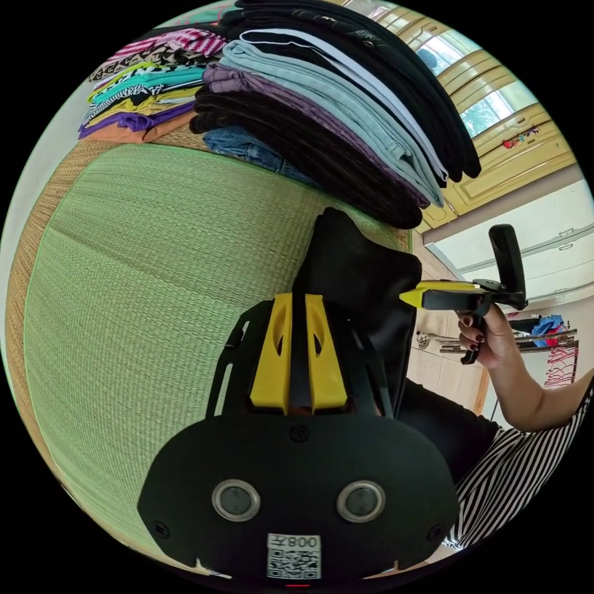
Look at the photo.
* **the spot at x=282, y=239 observed depth:** 213 mm
* **Euclidean distance the spot at x=270, y=441 to the spot at x=256, y=403:** 19 mm
* **proximity winner the spot at x=210, y=330 vs the spot at x=397, y=238:** The spot at x=210, y=330
* **camera-to-spot at x=256, y=403 distance:** 61 mm
* **estimated depth of the spot at x=244, y=260:** 196 mm
* **extra depth of the spot at x=256, y=222 over the spot at x=270, y=441:** 160 mm
